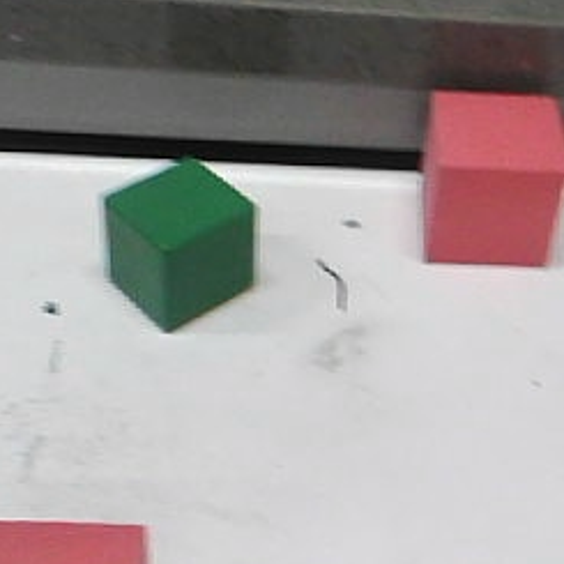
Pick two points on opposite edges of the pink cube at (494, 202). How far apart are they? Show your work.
Physical size ≈ 7.9 cm
Opposite edges: (492, 264), (500, 96)
Size in pixels = √((500 - 492)² + (264 - 96)²) = 168 px
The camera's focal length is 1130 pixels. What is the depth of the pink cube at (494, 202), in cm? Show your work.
Distance from the camera = focal length × physical size / size in pixels = 1130 × 7.9 / 168 = 53.1 cm
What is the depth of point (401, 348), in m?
0.486
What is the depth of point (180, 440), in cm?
43.9
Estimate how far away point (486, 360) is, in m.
0.485
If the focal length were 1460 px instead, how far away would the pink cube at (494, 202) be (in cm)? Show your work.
Distance from the camera = focal length × physical size / size in pixels = 1460 × 7.9 / 168 = 68.7 cm
